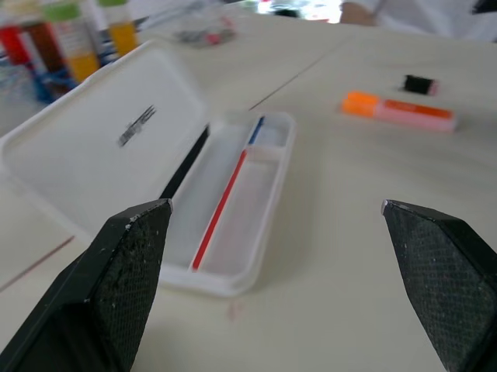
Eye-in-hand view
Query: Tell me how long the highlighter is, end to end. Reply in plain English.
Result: The physical length of the highlighter comes to roughly 113 mm.
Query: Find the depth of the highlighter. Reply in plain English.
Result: The photo places the highlighter at a depth of 335 mm.
